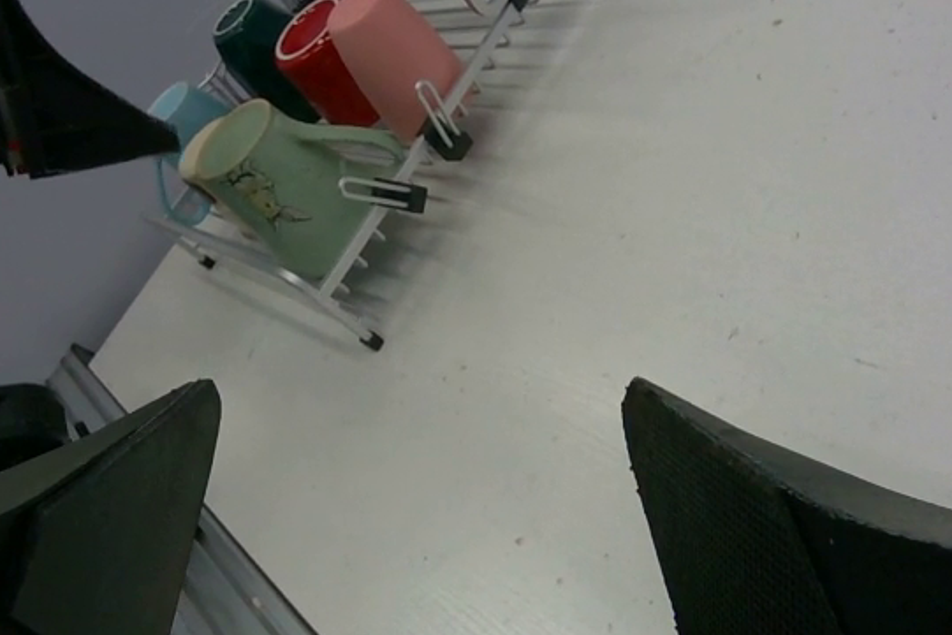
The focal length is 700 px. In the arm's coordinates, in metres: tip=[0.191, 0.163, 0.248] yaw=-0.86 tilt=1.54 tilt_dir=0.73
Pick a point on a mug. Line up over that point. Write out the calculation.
Mug: pixel (393, 50)
Where the gripper would land: (735, 596)
Gap right in the image ≈ -0.108 m
Gap up in the image ≈ 0.354 m
Image right, in the arm's axes = (cos(yaw), sin(yaw)) = (cos(-0.86), sin(-0.86)) = (0.652, -0.758)
Image up, in the arm's axes = (-sin(yaw), cos(yaw)) = (0.758, 0.652)
Move = gap right * image right + gap up * image up = -0.108 * (0.652, -0.758) + 0.354 * (0.758, 0.652) = (0.198, 0.313) m
Target = tip + move = (0.191, 0.163) + (0.198, 0.313) = (0.389, 0.476) m
Distance to move = sqrt(0.198^2 + 0.313^2) = 0.370 m
Already lined up (within 0.02 m)? 0.370 >= 0.02, so no
